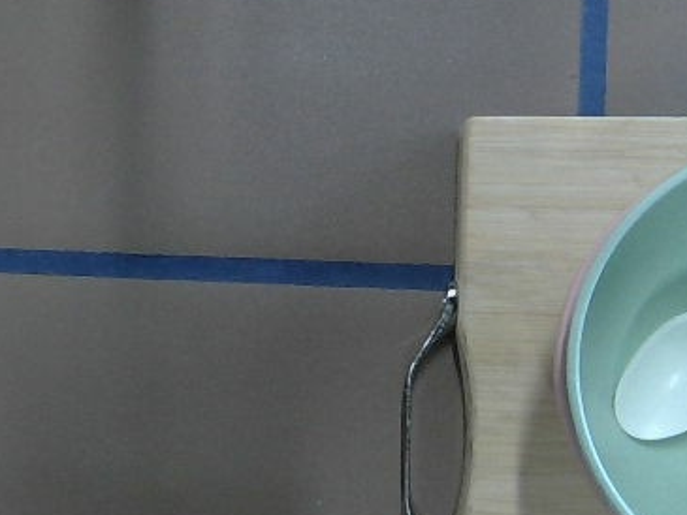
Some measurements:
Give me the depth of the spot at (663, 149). Estimated at 13.1 inches.
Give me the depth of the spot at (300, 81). Estimated at 13.8 inches.
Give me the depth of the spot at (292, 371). Estimated at 13.3 inches.
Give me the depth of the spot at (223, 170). Estimated at 13.6 inches.
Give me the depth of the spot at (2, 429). Estimated at 13.1 inches.
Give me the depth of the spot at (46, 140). Estimated at 13.6 inches.
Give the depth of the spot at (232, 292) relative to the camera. 13.4 inches.
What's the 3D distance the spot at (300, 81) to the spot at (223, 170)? It's about 1.8 inches.
